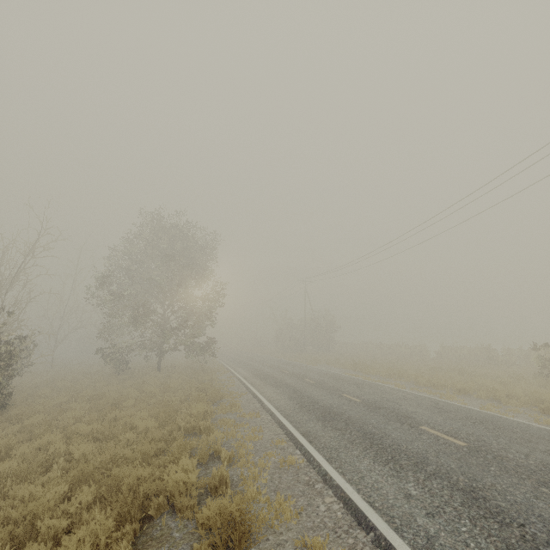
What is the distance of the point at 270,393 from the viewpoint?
1433 centimetres

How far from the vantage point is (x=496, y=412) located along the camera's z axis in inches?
408

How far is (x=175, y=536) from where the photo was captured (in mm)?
4531

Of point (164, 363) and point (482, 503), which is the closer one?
point (482, 503)

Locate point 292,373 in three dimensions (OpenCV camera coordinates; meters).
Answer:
(1.32, 7.35, 20.53)

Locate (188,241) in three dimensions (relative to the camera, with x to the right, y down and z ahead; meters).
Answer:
(-7.41, -2.84, 23.59)

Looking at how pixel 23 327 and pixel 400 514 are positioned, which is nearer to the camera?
pixel 400 514

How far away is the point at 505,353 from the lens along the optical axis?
23625 mm

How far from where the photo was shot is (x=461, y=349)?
1037 inches

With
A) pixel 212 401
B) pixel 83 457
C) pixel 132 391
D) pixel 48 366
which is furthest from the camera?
pixel 48 366

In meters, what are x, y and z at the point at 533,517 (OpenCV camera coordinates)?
(4.01, 3.77, 4.27)

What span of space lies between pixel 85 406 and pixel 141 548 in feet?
35.7

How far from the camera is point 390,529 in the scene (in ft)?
14.0

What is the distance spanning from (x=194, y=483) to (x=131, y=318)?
18.1 metres

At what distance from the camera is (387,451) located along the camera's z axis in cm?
683

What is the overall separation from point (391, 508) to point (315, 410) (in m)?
6.11

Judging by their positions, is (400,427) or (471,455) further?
(400,427)

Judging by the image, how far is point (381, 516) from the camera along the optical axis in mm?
4562

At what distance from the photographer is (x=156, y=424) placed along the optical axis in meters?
9.34

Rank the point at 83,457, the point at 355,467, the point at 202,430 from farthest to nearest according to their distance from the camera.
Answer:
the point at 202,430
the point at 83,457
the point at 355,467

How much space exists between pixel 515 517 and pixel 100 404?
46.3 feet

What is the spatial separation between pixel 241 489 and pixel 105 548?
2.52 meters
